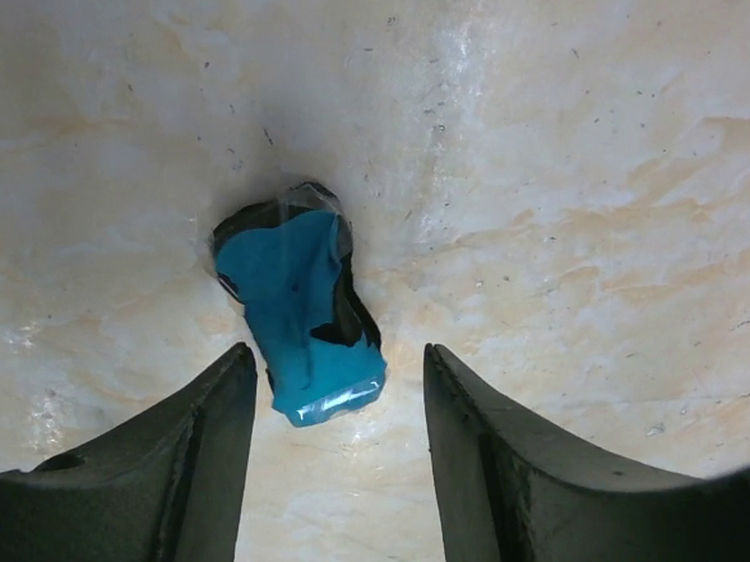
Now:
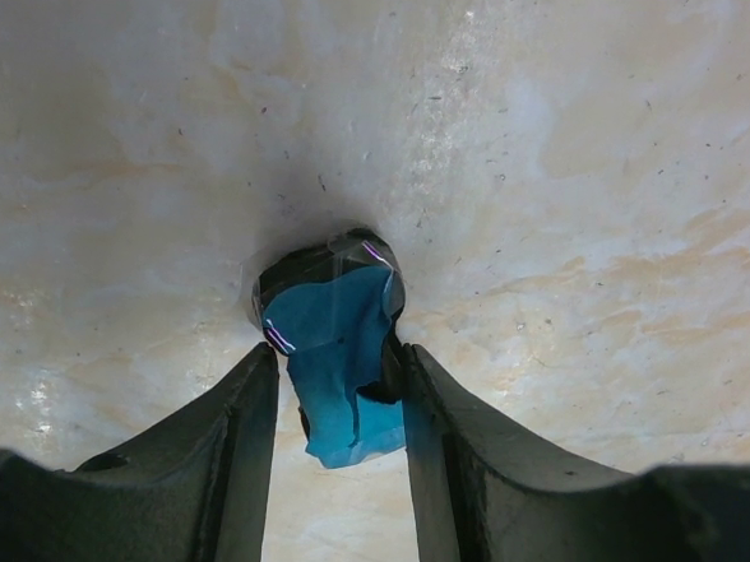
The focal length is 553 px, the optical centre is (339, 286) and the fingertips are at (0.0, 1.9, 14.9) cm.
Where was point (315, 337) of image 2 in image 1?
[268, 283]
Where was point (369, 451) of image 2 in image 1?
[335, 408]
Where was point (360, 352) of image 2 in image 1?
[311, 296]
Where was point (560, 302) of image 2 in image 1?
[516, 258]
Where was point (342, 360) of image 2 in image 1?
[297, 306]
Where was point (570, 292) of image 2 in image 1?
[524, 247]
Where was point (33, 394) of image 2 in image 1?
[8, 359]
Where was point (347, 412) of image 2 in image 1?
[303, 357]
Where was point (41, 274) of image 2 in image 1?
[9, 233]
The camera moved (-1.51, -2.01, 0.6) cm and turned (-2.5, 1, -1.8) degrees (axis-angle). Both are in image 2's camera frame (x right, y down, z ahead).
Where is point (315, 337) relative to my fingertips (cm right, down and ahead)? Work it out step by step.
Same point in image 1: (268, 283)
Lens distortion: small
Corrected for the turn = (268, 283) rotated by (2.5, -1, 1.8) degrees = (259, 256)
Shift in y = 256 − 337 = -81 px
Pixels from centre = 256 − 286 = -30 px
Depth = (focal length × move down − pixels from centre × move ahead) / shift = (553 × (-2.01) − (-30) × 0.6) / (-81) = (-1111.53 − (-18)) / (-81) = -1093.53 / (-81) = 13.5 cm
Right of the camera = (x − centre x) × depth / focal length = (315 − 339) × 13.5 / 553 = -0.6 cm
Down from the camera = (y − centre y) × depth / focal length = (337 − 286) × 13.5 / 553 = 1.2 cm
Offset = (right, down, depth) − fingertips = (-0.6, 1.2, 13.5) − (0.0, 1.9, 14.9) = (-0.6, -0.7, -1.4) cm
Would the fingertips close on that exact spot? maybe
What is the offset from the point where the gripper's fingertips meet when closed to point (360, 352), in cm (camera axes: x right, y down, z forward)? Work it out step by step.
Same point in image 1: (311, 296)
Lens distortion: small
Corrected for the turn = (311, 296) rotated by (2.5, -1, 1.8) degrees = (301, 271)
Shift in y = 271 − 352 = -81 px
Pixels from centre = 271 − 286 = -15 px
Depth = (focal length × move down − pixels from centre × move ahead) / shift = (553 × (-2.01) − (-15) × 0.6) / (-81) = (-1111.53 − (-9)) / (-81) = -1102.53 / (-81) = 13.6 cm
Right of the camera = (x − centre x) × depth / focal length = (360 − 339) × 13.6 / 553 = 0.5 cm
Down from the camera = (y − centre y) × depth / focal length = (352 − 286) × 13.6 / 553 = 1.6 cm
Offset = (right, down, depth) − fingertips = (0.5, 1.6, 13.6) − (0.0, 1.9, 14.9) = (0.5, -0.3, -1.3) cm
Would the fingertips close on that exact spot? maybe
